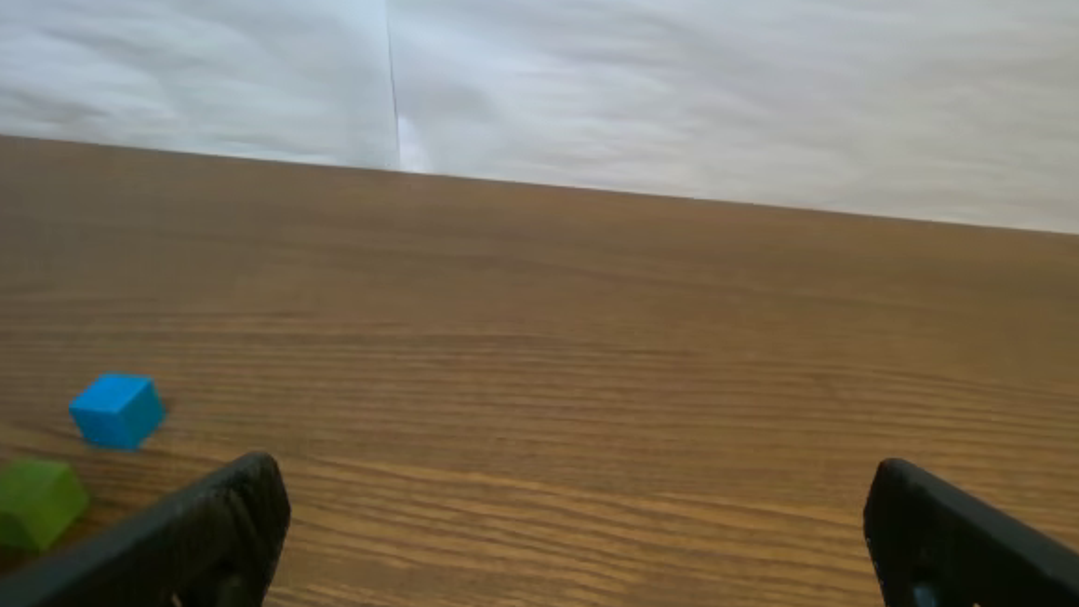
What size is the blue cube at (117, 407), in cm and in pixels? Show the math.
Real size ≈ 3.7 cm
Edges: (117, 375), (117, 447)
Size in pixels = 447 - 375 = 72 px
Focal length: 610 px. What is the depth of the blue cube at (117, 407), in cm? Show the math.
Depth = focal length * real size / size in pixels = 610 * 3.7 / 72 = 31.3 cm
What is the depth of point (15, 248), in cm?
46.7
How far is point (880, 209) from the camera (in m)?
0.617
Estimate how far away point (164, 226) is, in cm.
51.0
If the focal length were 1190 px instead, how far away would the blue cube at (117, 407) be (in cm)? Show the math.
Depth = focal length * real size / size in pixels = 1190 * 3.7 / 72 = 61.2 cm
